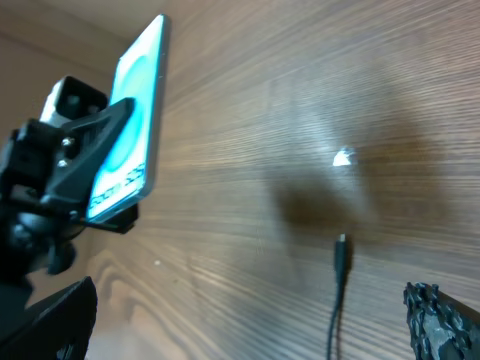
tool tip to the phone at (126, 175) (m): 0.129
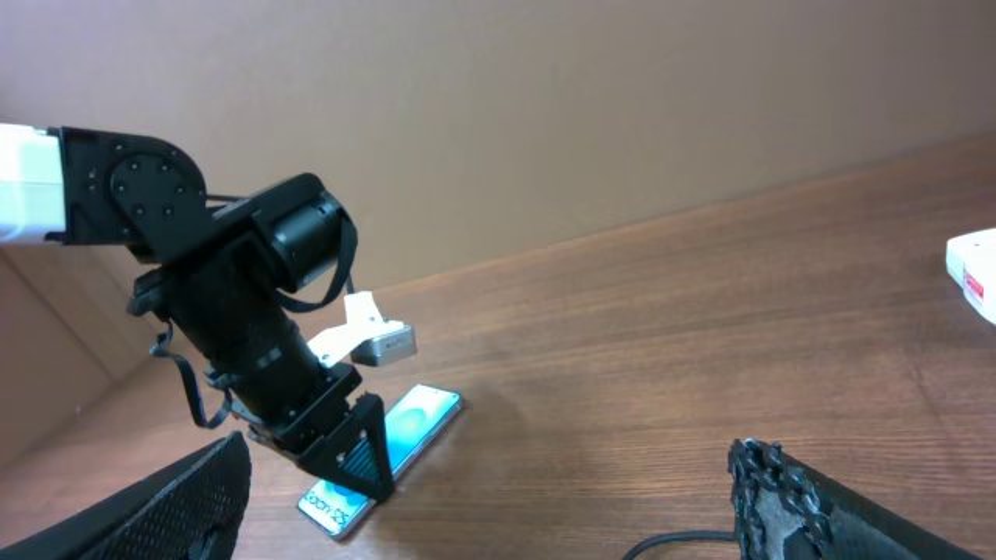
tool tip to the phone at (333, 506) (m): 0.332
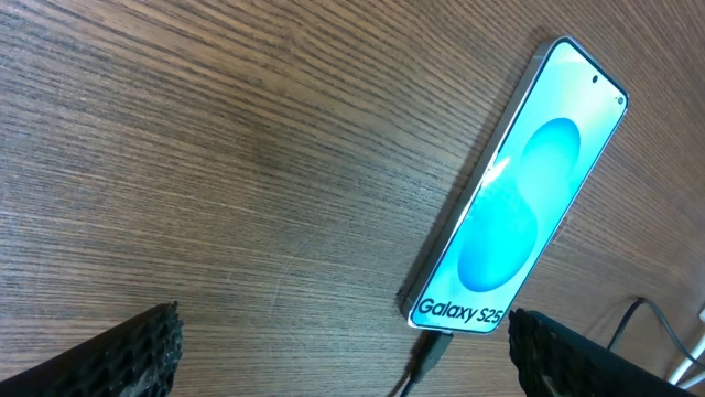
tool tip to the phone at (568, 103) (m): 0.141
